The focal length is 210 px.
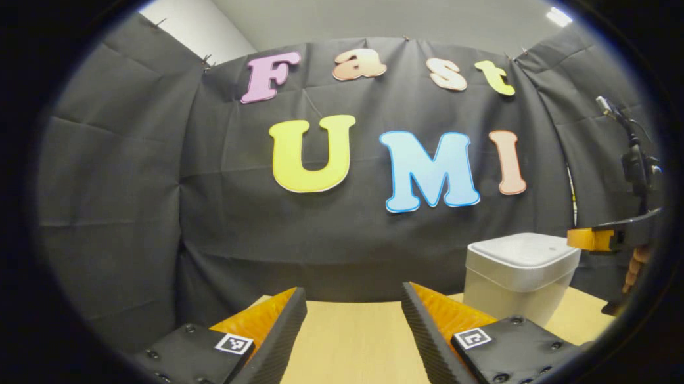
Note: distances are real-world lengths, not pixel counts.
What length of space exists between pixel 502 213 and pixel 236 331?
3.197ft

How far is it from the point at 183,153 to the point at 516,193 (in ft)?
5.341

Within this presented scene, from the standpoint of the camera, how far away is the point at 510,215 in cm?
70.3

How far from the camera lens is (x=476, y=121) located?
0.796m

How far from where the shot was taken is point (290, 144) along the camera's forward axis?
81.6cm

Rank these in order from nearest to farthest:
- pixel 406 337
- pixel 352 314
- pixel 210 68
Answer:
pixel 406 337
pixel 352 314
pixel 210 68

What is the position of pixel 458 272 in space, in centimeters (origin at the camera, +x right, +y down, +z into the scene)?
(45.8, 35.7, 68.1)

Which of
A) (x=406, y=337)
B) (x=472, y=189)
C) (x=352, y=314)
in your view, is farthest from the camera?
(x=472, y=189)

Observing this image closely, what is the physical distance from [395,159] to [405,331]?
2.234 feet

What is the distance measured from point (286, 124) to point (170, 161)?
616mm

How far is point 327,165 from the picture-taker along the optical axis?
0.798 meters

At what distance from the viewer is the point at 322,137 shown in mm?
830

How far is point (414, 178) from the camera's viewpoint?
76.5 cm

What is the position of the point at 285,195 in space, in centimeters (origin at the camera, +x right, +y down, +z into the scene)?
(-21.3, 1.4, 77.0)

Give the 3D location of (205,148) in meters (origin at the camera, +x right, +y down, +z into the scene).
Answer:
(-0.656, -0.238, 0.838)

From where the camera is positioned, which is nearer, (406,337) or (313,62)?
(406,337)

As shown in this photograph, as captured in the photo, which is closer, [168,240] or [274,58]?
[168,240]

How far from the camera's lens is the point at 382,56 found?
0.898 meters

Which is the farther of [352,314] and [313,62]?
[313,62]

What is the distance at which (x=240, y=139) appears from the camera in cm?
83.9

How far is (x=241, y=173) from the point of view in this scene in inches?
31.56

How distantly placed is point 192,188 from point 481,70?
5.686 ft

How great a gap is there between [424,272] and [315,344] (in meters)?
0.488
